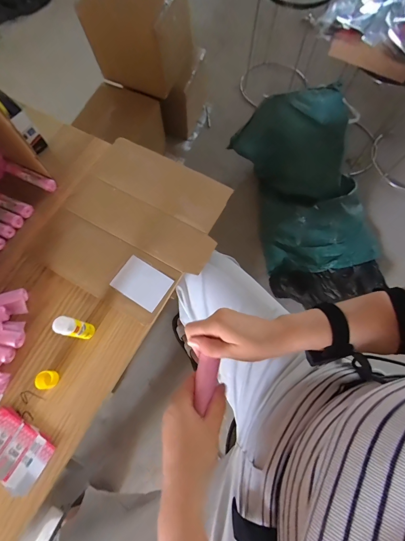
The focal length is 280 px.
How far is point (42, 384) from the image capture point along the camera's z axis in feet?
1.638

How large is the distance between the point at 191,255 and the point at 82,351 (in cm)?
29.1

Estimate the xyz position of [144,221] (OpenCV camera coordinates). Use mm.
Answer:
(-131, -112, 623)

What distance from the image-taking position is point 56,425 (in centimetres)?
49.5

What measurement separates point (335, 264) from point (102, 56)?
1219mm

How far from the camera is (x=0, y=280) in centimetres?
57.2

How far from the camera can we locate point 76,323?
483mm

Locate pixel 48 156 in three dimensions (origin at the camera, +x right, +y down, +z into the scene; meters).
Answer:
(-0.397, -0.294, 0.705)

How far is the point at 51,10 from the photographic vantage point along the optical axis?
5.710ft

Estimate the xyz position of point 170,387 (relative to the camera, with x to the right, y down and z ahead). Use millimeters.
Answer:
(-117, 430, 1019)

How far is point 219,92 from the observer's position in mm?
1385

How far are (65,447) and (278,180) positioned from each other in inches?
43.03

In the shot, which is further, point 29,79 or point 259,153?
point 29,79

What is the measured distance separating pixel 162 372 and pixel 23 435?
56.2cm

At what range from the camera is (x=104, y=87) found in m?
1.160

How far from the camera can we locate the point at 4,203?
0.601 metres

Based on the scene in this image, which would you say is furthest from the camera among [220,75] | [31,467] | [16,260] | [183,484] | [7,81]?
[7,81]

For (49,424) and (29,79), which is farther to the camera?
(29,79)

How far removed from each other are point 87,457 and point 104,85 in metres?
1.409

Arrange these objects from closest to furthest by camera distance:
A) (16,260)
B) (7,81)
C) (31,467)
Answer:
1. (31,467)
2. (16,260)
3. (7,81)

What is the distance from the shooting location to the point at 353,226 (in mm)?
1058

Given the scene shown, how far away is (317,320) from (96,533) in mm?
624

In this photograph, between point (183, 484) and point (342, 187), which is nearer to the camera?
point (183, 484)
